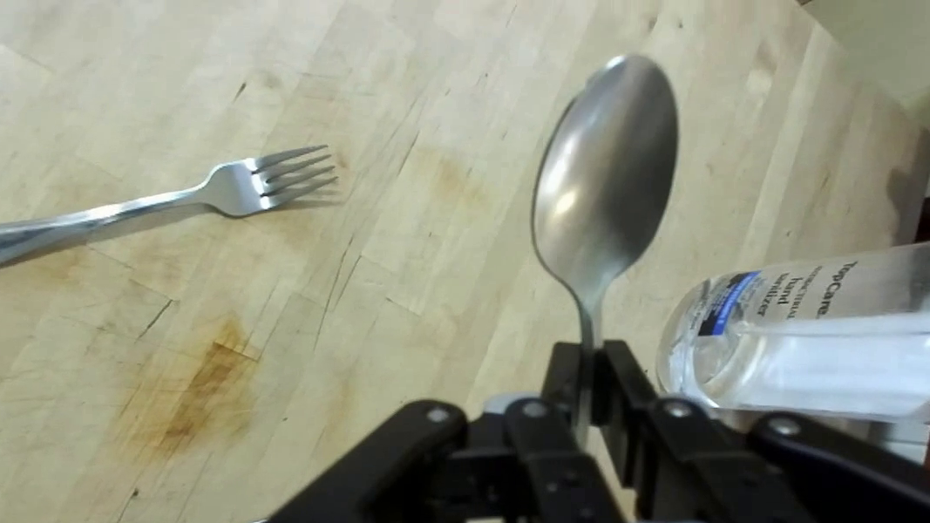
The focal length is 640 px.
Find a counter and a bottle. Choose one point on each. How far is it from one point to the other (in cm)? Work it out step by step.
Counter: pixel (389, 78), depth ~ 36.3 cm
Bottle: pixel (852, 349), depth ~ 32.9 cm
Difference across the image ~ 28.6 cm
Depth difference = 36.3 - 32.9 = 3.4 cm
Total distance = sqrt(difference across the image**2 + depth difference**2) = sqrt(28.6**2 + 3.4**2) = 28.8 cm
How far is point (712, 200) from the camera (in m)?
0.468
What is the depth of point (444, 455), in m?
0.112
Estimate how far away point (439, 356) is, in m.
0.366
